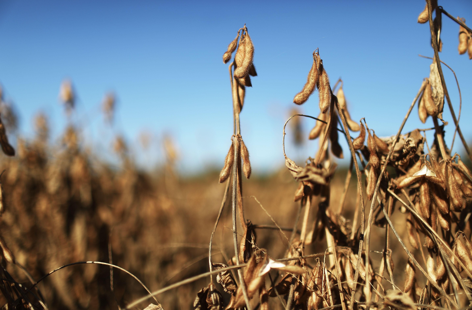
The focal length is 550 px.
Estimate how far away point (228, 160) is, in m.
0.54
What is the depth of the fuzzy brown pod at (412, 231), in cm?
57.4
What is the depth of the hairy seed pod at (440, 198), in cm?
55.0
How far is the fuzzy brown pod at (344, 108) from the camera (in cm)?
61.7
